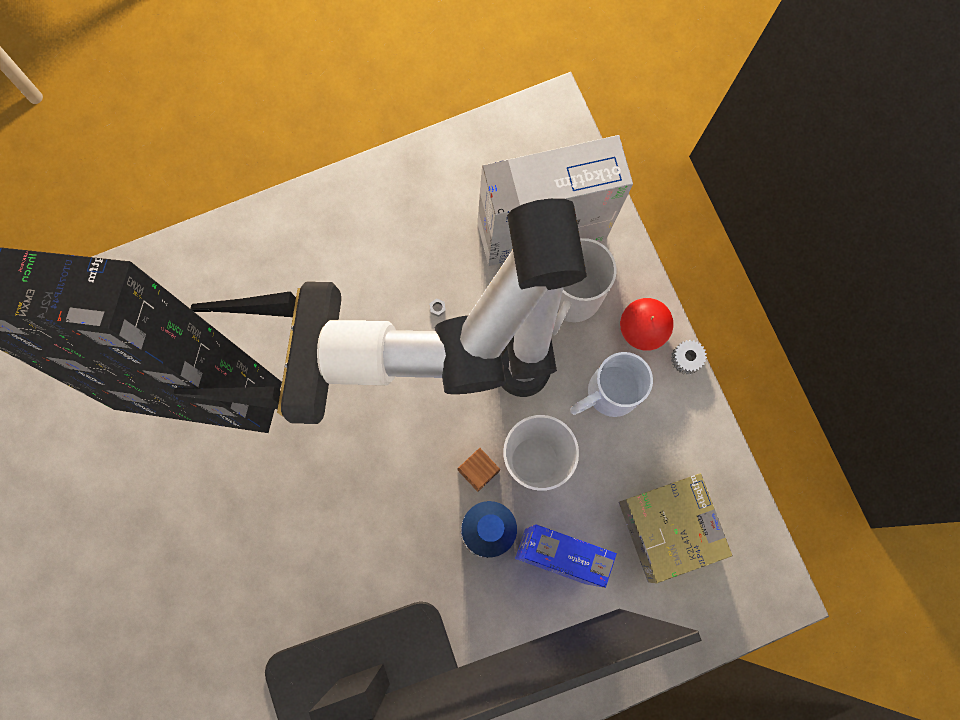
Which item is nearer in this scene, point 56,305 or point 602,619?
point 56,305

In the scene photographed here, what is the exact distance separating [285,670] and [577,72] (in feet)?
4.460

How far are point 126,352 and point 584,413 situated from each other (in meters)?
0.635

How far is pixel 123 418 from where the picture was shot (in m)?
1.283

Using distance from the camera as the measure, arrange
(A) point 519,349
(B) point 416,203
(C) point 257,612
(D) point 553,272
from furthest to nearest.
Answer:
(B) point 416,203, (C) point 257,612, (A) point 519,349, (D) point 553,272

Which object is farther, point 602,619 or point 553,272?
point 602,619

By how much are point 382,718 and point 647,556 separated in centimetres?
40.6

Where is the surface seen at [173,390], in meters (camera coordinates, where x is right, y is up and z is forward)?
(-0.279, -0.028, 0.933)

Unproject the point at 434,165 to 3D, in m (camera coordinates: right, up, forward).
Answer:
(-0.060, 0.258, 1.359)

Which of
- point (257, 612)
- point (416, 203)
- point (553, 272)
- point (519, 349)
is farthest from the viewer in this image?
point (416, 203)

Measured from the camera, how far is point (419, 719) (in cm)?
85.2

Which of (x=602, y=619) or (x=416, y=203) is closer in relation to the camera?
(x=602, y=619)

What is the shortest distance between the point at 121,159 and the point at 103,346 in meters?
1.324

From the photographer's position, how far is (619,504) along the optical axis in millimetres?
1278

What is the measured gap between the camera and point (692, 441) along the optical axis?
1.298 m

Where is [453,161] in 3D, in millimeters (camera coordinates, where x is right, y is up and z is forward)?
(-35, 263, 1361)

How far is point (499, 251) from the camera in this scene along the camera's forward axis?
128.0 cm

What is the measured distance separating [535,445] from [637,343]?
0.180m

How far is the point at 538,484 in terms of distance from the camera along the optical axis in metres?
1.243

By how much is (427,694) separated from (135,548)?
1.499ft

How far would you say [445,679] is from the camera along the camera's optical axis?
107.5cm

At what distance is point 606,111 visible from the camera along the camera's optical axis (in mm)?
2074

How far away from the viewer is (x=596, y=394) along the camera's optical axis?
4.040 ft
